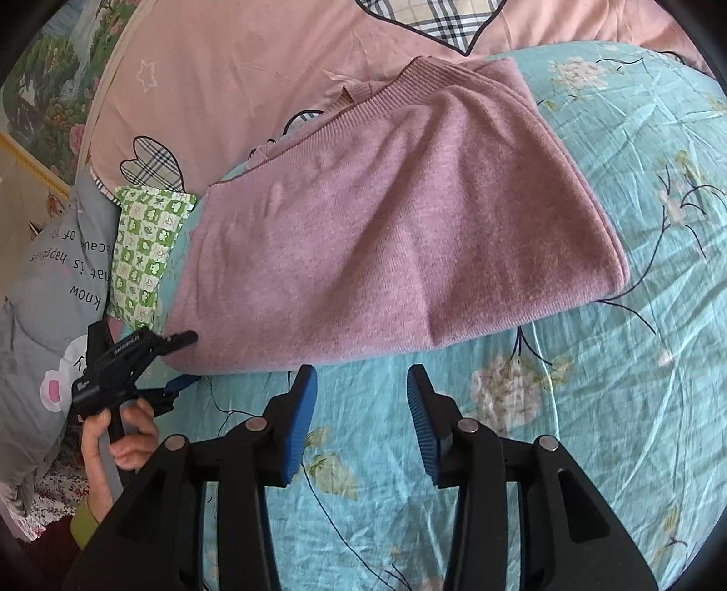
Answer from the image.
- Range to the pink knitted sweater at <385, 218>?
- 20.6cm
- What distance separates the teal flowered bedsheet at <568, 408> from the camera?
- 11.2cm
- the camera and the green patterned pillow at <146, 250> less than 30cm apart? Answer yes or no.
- no
